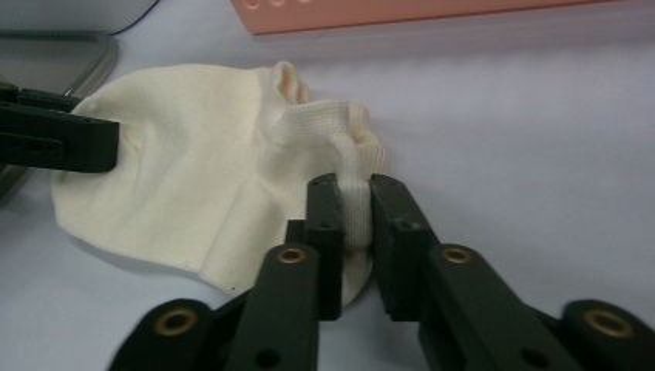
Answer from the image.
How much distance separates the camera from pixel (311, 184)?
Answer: Approximately 9.1 centimetres.
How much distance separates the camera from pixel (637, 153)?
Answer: Approximately 10.4 centimetres.
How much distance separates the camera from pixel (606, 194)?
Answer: Approximately 10.0 centimetres.
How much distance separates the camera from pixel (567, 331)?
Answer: Approximately 5.4 centimetres.
